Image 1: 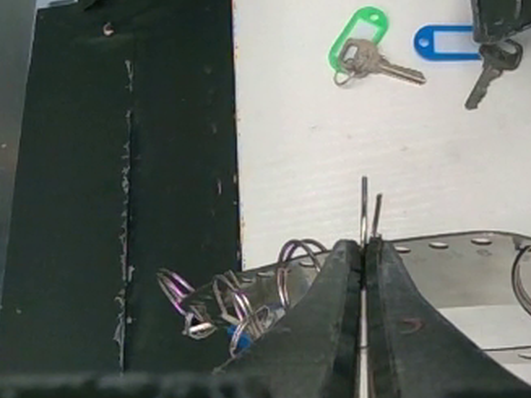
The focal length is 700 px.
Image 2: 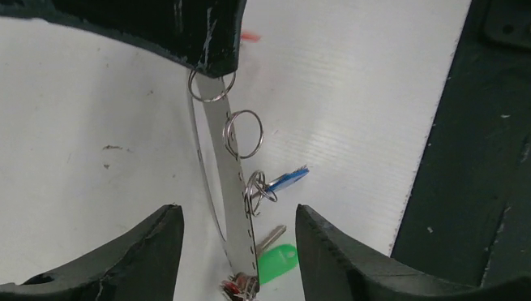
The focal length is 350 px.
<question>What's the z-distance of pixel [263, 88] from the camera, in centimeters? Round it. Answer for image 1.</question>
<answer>around 41 cm</answer>
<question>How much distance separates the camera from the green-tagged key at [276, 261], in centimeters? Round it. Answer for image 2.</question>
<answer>around 26 cm</answer>
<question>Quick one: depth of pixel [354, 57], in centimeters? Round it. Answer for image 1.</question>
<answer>around 41 cm</answer>
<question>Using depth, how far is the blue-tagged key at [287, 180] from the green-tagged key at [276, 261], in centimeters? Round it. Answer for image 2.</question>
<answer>around 6 cm</answer>
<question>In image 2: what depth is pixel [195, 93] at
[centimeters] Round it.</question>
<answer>around 28 cm</answer>
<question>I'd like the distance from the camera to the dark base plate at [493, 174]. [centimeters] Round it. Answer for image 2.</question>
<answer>around 25 cm</answer>
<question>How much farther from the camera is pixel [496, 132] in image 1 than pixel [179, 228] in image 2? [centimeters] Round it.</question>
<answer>23 cm</answer>
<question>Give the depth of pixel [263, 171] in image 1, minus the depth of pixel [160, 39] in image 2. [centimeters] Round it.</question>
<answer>27 cm</answer>
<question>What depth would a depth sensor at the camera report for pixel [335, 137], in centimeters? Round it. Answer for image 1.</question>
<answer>around 39 cm</answer>
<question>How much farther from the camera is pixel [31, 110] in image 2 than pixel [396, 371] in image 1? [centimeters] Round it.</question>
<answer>22 cm</answer>
